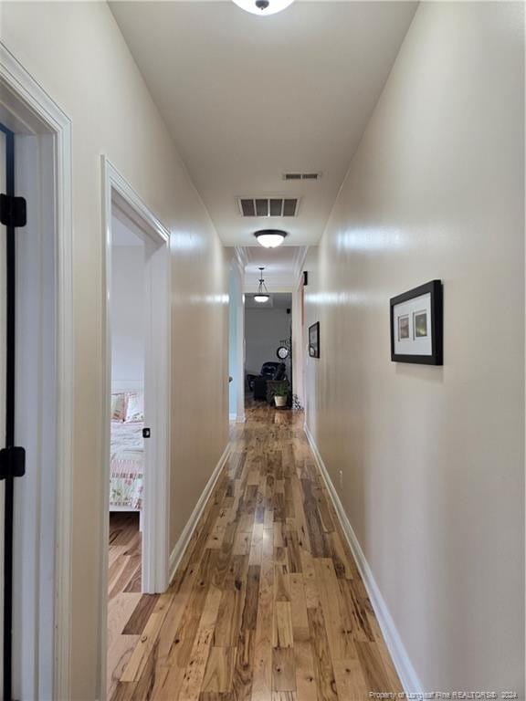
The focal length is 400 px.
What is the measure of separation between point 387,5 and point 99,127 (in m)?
1.16

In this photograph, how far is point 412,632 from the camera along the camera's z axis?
5.07 ft

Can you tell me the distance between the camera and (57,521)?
1.14 meters

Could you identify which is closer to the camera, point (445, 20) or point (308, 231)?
point (445, 20)

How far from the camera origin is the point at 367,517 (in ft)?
7.58

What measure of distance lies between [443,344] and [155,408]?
1.59 m

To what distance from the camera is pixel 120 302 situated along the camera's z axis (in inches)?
194

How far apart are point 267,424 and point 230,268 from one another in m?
3.16

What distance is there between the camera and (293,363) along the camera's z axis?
9625 millimetres

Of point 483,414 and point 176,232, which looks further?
point 176,232

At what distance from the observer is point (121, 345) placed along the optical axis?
16.0ft

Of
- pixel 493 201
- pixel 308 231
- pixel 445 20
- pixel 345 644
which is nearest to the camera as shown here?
pixel 493 201

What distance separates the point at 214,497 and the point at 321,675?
2.24m

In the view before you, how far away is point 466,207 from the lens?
1.11m

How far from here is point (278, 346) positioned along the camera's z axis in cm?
1330

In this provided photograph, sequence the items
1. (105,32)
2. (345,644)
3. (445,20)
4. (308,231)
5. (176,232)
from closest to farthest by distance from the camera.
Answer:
(445,20) → (105,32) → (345,644) → (176,232) → (308,231)

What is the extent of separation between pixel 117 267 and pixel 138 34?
3641 millimetres

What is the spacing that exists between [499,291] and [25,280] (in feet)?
4.10

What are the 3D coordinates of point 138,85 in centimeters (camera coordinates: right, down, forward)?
(-57, -122, 183)

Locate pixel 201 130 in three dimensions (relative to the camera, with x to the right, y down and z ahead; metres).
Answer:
(-0.36, -1.30, 2.34)

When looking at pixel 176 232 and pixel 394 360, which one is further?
pixel 176 232

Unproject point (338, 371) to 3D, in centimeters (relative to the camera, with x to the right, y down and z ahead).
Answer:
(65, 18, 341)

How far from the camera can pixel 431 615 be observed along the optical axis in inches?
53.6
